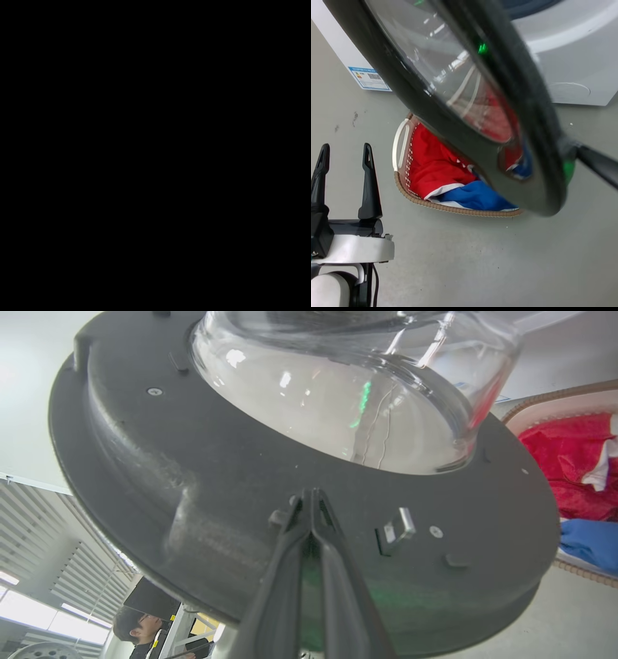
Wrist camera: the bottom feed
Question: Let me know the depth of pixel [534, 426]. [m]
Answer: 0.389 metres

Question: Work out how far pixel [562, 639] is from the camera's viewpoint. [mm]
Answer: 375 millimetres

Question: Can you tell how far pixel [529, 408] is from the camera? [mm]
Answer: 387 millimetres

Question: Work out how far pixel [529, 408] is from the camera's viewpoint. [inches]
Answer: 15.3 inches

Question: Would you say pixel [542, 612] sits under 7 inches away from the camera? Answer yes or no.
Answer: No

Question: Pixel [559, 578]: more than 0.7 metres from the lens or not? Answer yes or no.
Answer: No

